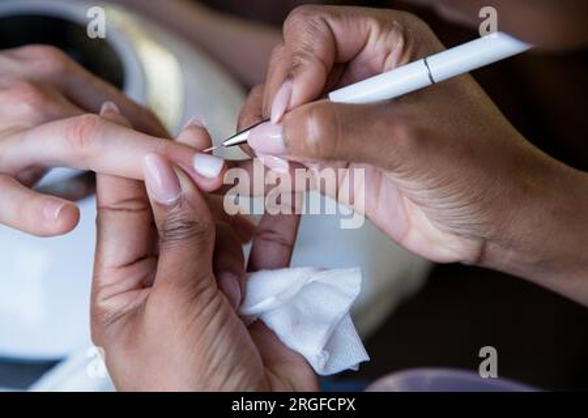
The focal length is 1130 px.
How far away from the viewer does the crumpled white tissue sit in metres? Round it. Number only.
0.39
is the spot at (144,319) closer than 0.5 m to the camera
Yes
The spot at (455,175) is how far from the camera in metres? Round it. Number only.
0.38
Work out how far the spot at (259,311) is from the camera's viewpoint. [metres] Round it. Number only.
0.39
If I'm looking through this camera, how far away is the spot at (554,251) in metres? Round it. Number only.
0.42
